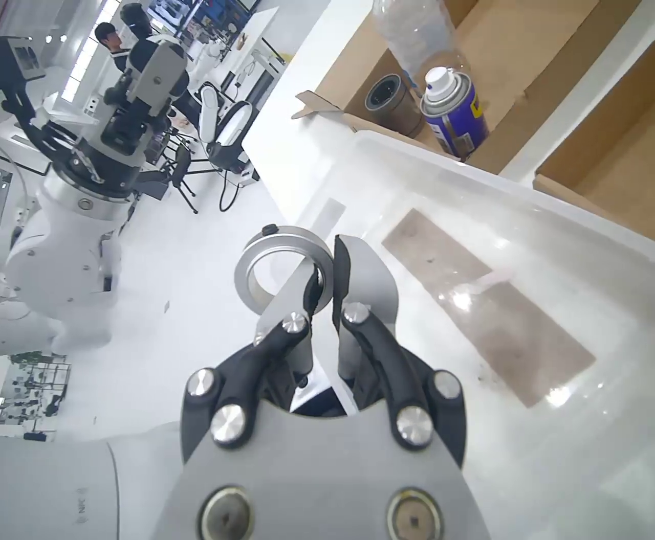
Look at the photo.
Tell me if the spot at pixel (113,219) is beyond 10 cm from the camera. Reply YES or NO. YES.
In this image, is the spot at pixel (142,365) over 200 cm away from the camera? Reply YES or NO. YES.
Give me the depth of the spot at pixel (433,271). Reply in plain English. Looks like 26.2 cm.
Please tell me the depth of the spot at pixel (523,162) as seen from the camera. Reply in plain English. I'd say 23.2 cm.
